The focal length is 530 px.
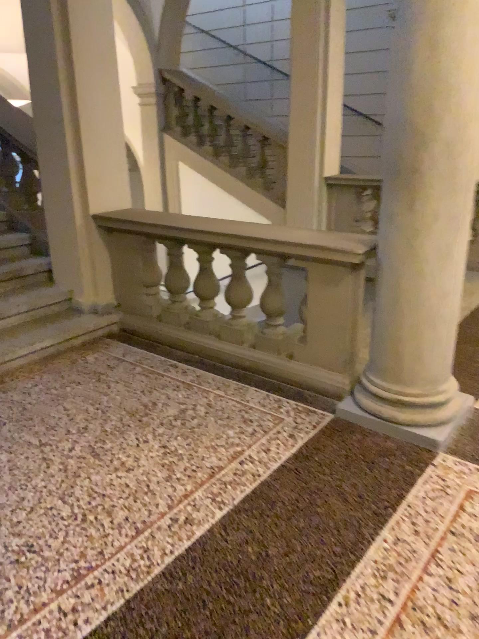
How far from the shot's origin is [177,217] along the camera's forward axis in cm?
342

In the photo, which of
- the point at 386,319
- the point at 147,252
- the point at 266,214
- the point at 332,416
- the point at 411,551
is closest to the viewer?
the point at 411,551

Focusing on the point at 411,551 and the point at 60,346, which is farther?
the point at 60,346

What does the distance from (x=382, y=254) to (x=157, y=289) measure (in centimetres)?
173

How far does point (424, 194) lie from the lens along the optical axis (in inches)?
88.5

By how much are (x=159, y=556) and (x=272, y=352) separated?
1546 mm

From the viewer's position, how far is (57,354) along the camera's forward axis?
11.5 feet

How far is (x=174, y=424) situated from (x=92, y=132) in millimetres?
2101

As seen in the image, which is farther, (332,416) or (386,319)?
(332,416)

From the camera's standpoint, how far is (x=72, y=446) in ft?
8.32

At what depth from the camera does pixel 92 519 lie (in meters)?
2.07

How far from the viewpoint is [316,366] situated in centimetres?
296

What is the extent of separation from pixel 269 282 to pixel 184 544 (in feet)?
5.37

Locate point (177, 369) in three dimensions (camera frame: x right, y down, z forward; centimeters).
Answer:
(-38, 36, 333)

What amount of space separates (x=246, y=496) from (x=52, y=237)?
2.65 meters

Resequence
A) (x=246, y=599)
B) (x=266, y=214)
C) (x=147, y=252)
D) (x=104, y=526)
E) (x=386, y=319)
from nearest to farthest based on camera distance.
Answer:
(x=246, y=599) < (x=104, y=526) < (x=386, y=319) < (x=266, y=214) < (x=147, y=252)

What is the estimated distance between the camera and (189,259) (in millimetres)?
3498

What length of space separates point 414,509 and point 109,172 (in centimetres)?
285

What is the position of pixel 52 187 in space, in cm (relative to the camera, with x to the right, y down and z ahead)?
(-133, -89, 379)

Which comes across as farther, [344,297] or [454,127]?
[344,297]

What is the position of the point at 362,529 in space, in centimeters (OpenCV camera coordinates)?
(46, 81, 199)

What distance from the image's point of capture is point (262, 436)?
260 cm

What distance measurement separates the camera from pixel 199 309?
139 inches
